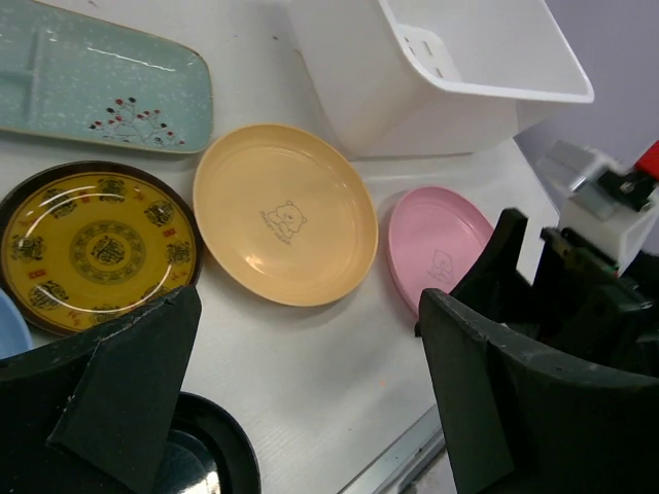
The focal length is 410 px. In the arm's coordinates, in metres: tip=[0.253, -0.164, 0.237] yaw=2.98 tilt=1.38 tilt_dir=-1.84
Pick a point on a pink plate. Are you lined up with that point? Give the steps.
Pink plate: pixel (438, 247)
Spot straight below the gripper: (185, 379)
Gap right in the image ≈ 0.288 m
Gap up in the image ≈ 0.187 m
Image right, in the arm's axes = (cos(yaw), sin(yaw)) = (cos(2.98), sin(2.98)) = (-0.987, 0.161)
Image up, in the arm's axes = (-sin(yaw), cos(yaw)) = (-0.161, -0.987)
Move = gap right * image right + gap up * image up = 0.288 * (-0.987, 0.161) + 0.187 * (-0.161, -0.987) = (-0.314, -0.138) m
Target = tip + move = (0.253, -0.164) + (-0.314, -0.138) = (-0.061, -0.302) m
Distance to move = sqrt((-0.314)^2 + (-0.138)^2) = 0.343 m
Lined up (within 0.02 m)? 0.343 >= 0.02, so no
